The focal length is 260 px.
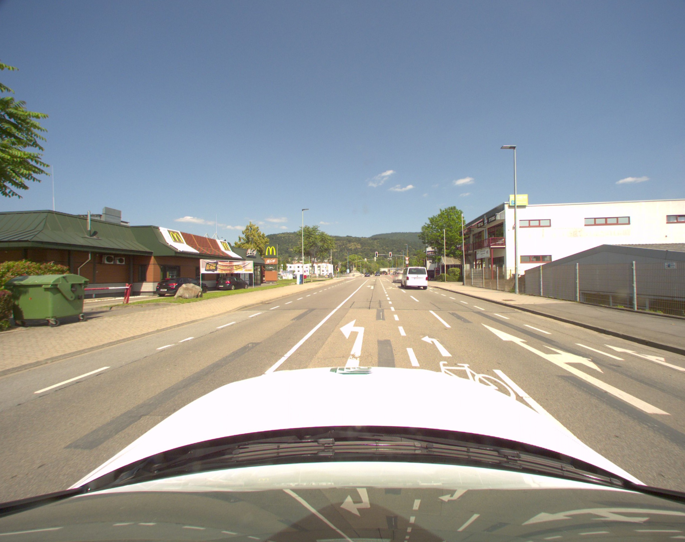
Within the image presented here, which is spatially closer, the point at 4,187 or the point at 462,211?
the point at 4,187

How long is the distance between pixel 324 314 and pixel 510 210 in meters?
28.7

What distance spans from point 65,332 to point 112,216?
17537 mm

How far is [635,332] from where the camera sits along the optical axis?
609 cm

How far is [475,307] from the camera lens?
36.9ft

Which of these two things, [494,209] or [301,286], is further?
[494,209]

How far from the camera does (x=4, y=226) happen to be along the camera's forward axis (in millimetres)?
14682

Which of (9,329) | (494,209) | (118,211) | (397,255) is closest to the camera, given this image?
(9,329)

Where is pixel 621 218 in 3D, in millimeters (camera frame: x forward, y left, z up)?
(27999, -29946, 5428)

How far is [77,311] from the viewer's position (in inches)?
303

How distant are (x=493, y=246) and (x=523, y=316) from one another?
2313cm

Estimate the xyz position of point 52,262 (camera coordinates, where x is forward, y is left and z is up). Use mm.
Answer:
(14284, 16422, 385)

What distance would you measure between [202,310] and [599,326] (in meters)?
13.5

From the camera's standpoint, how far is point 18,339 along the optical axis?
5.94 m

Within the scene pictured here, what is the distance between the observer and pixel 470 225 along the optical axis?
40048 millimetres

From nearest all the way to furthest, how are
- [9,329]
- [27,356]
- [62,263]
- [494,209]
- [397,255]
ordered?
[27,356]
[9,329]
[62,263]
[494,209]
[397,255]

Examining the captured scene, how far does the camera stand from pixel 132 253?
59.6 ft

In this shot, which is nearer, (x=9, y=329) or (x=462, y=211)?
(x=9, y=329)

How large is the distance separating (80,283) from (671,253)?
23740mm

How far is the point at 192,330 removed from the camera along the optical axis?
735cm

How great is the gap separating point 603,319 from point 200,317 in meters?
13.1

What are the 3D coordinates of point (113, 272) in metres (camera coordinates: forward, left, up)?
(18.48, 16.87, -0.23)

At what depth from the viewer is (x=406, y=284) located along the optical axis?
2200cm
